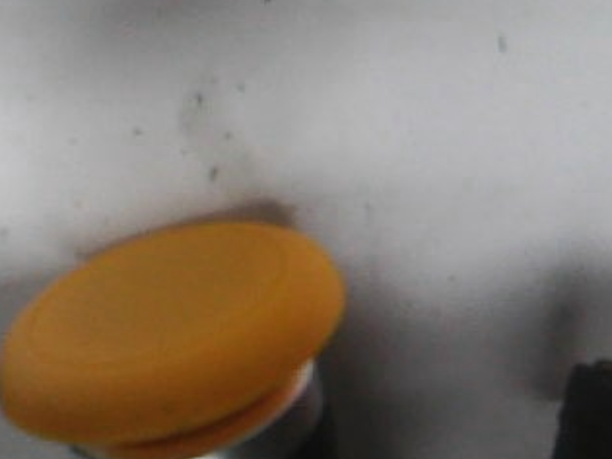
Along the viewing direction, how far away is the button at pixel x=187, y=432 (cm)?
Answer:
9.3
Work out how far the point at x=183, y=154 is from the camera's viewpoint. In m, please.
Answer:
0.115
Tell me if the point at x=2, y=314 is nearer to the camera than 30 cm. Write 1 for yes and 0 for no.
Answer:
1
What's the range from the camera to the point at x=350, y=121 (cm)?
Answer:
11.6
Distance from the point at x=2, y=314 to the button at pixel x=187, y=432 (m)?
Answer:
0.037
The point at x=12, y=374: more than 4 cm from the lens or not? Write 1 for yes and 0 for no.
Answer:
1
